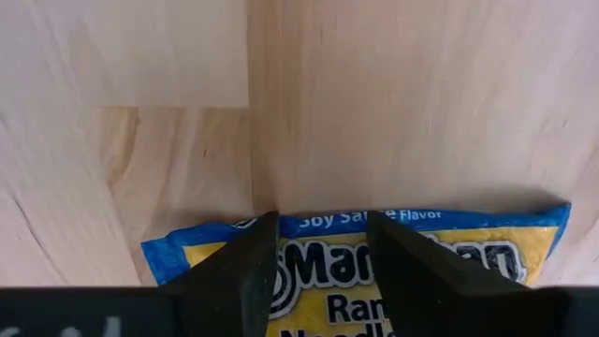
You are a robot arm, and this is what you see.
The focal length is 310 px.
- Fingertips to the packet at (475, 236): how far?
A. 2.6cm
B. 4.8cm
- B
